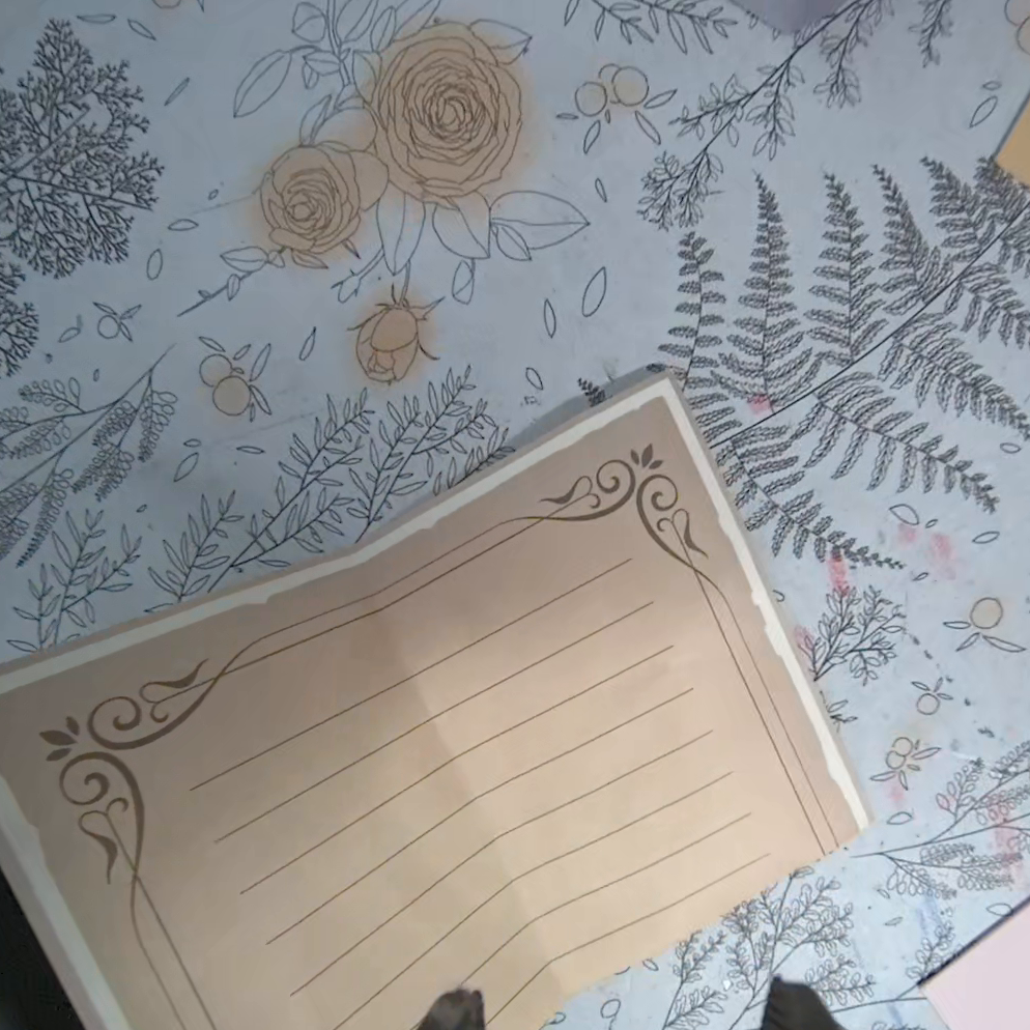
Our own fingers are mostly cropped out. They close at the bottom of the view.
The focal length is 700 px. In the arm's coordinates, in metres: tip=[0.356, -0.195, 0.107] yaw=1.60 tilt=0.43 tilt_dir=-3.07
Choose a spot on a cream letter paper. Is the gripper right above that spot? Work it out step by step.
Cream letter paper: pixel (467, 756)
Where the gripper would land: (620, 800)
Error right in the image ≈ -0.042 m
Error up in the image ≈ 0.010 m
Image right, in the arm's axes = (cos(yaw), sin(yaw)) = (cos(1.60), sin(1.60)) = (-0.029, 1.000)
Image up, in the arm's axes = (-sin(yaw), cos(yaw)) = (-1.000, -0.029)
Move = error right × image right + error up × image up = -0.042 × (-0.029, 1.000) + 0.010 × (-1.000, -0.029) = (-0.009, -0.042) m
Goal = tip + move = (0.356, -0.195) + (-0.009, -0.042) = (0.347, -0.237) m
Length of the move = √((-0.009)² + (-0.042)²) = 0.043 m
Lined up (within 0.02 m)? 0.043 ≥ 0.02, so no
